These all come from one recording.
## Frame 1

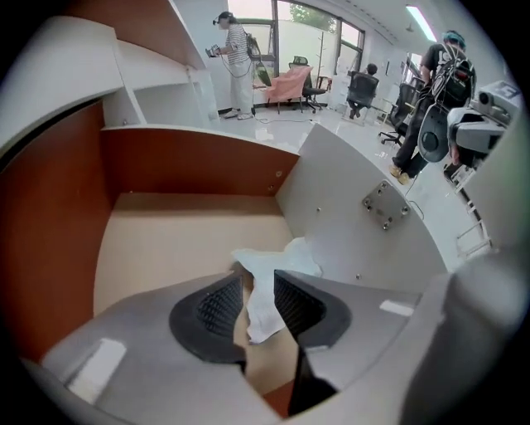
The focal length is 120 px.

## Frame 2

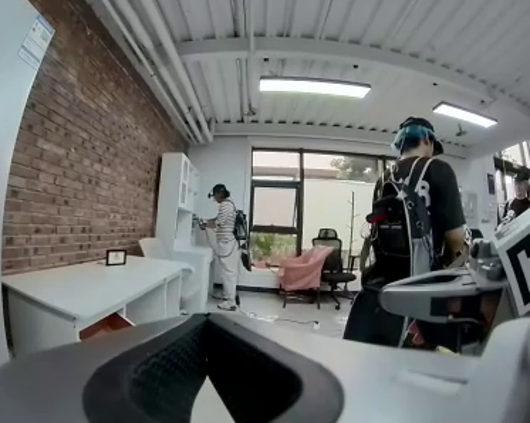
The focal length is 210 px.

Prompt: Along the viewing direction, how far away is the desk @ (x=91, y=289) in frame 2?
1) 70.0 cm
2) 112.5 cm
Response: 1

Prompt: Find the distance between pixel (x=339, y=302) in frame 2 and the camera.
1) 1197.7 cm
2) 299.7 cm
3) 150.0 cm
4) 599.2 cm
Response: 2

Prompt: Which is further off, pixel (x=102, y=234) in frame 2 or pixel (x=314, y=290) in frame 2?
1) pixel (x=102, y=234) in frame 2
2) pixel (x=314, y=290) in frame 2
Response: 2

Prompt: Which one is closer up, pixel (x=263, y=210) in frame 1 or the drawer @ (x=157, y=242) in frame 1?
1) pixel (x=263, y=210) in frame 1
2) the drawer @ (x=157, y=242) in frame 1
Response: 2

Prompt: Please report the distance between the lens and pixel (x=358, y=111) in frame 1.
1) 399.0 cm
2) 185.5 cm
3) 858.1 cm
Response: 2

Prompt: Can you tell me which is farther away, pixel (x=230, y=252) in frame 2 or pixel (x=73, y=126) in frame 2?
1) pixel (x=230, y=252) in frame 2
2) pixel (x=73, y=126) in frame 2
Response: 1

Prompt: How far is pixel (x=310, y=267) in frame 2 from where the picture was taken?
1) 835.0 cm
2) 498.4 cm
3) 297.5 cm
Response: 3

